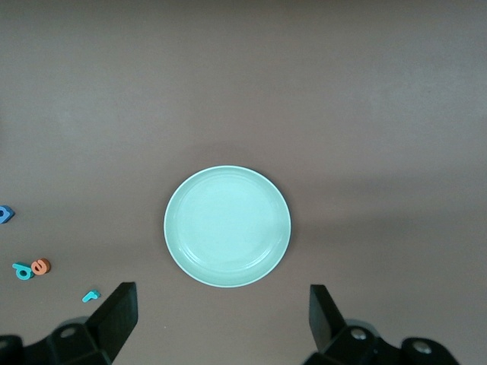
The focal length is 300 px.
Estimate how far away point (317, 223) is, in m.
0.484
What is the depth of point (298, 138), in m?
0.465
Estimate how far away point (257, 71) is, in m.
0.450
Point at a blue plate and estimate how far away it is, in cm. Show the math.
Position in the image: (227, 220)
Endpoints: (164, 226), (290, 226)
Size in the image = 290 - 164 = 126 px
True size ≈ 19.8 cm
Depth = focal length · true size / size in the image = 300 · 19.8 / 126 = 47.1 cm
